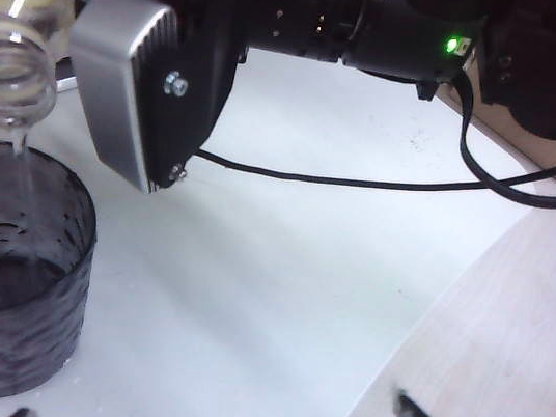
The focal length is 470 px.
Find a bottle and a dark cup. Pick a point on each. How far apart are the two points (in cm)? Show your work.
Bottle: at (3, 65), depth: about 13.5 cm
Dark cup: at (5, 258), depth: about 25.9 cm
Gap across the image: about 9.1 cm
Depth gap = 25.9 - 13.5 = 12.4 cm
Total distance = sqrt(gap across the image^2 + depth gap^2) = sqrt(9.1^2 + 12.4^2) = 15.4 cm
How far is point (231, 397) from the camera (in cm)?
26.3
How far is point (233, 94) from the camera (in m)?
0.413
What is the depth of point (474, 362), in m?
0.386
